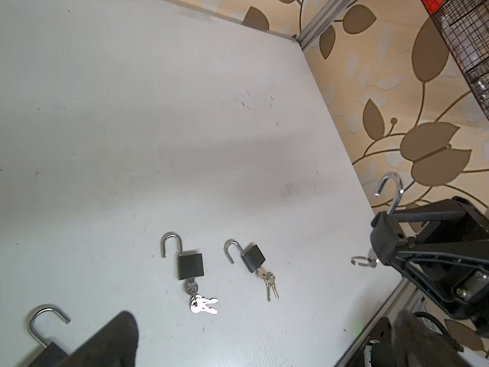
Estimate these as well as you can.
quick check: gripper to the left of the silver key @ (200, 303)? No.
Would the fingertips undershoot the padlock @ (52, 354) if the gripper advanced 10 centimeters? No.
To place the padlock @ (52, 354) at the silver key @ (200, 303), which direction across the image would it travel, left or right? Right.
